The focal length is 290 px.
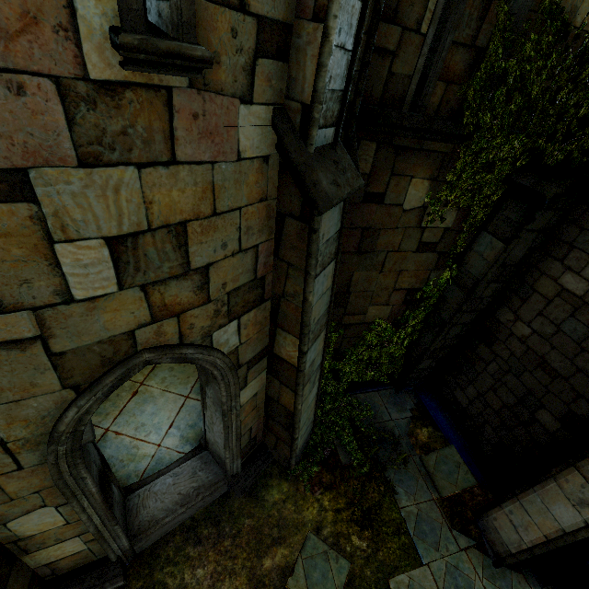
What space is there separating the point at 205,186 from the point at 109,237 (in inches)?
31.4

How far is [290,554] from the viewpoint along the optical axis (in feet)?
16.2

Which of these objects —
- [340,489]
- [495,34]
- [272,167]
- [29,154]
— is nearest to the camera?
[29,154]

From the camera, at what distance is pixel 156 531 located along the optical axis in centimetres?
473

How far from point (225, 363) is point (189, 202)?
1.97m

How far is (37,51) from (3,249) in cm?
108

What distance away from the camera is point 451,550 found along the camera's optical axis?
16.9 ft

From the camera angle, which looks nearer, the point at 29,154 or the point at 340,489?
the point at 29,154

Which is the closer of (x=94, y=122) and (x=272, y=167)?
(x=94, y=122)

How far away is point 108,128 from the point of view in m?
1.73

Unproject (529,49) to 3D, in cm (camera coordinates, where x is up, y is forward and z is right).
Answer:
(322, 386, 308)

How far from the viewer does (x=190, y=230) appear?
7.89 ft

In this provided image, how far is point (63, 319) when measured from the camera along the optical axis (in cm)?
214

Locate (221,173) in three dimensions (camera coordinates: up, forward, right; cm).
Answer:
(98, 239, -59)

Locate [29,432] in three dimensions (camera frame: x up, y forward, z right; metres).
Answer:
(-1.18, 2.53, -2.27)

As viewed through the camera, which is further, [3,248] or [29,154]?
[3,248]

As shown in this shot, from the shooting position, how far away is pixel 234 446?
189 inches

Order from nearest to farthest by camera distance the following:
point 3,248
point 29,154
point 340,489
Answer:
point 29,154 < point 3,248 < point 340,489

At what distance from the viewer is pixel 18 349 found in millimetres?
2094

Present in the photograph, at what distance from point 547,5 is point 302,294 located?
4.63 metres

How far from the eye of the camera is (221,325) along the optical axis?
3.25 meters

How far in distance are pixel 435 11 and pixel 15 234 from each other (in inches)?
192

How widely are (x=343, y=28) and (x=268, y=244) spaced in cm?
194
